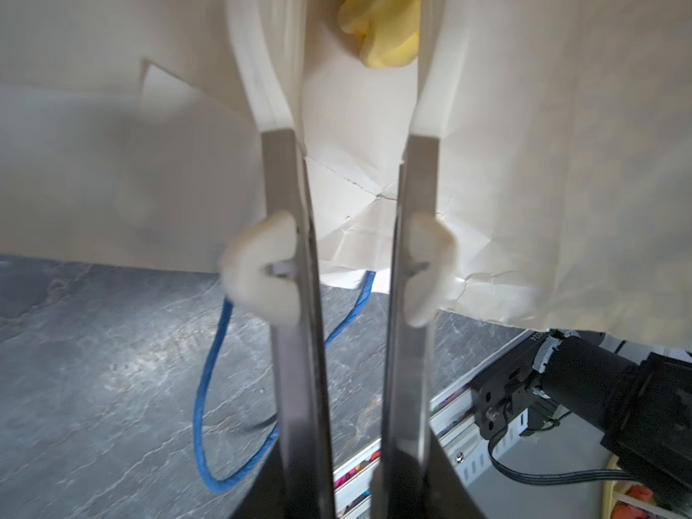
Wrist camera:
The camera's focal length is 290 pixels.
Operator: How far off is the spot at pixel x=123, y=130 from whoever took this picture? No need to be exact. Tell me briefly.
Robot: Somewhere near 117 mm.
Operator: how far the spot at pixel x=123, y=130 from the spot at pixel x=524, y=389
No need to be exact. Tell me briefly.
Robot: Around 355 mm, point to point.
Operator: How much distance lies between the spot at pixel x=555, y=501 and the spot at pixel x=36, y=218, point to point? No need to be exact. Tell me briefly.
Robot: Roughly 601 mm in a straight line.
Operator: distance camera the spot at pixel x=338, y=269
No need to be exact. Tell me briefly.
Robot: About 173 mm.
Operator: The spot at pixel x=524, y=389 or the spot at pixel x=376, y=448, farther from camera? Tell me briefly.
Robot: The spot at pixel x=524, y=389 sits farther back.
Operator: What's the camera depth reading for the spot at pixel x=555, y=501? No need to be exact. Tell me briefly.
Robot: Close to 405 mm.
